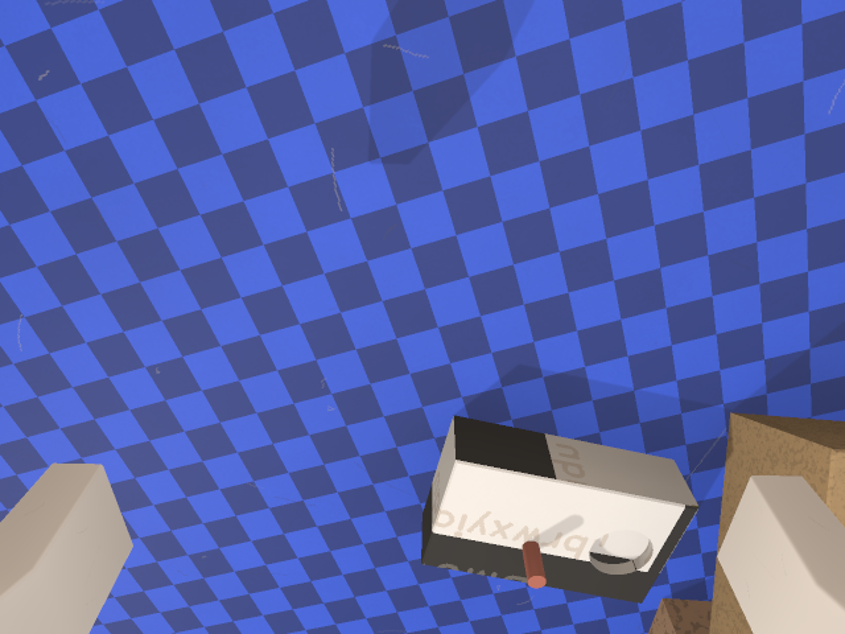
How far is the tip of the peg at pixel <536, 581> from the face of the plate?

11 millimeters

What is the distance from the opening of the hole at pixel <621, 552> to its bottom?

4 millimeters

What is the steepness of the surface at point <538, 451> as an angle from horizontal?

90 deg

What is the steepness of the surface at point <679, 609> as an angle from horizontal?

90 deg

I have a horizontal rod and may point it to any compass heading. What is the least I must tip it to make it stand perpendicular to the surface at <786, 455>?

0 deg

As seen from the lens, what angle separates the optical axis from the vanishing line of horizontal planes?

63 deg

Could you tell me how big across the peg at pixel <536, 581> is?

5 millimeters

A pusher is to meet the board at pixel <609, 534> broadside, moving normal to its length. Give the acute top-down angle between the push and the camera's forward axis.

13 deg

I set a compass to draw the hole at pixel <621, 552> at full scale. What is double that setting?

17 millimeters

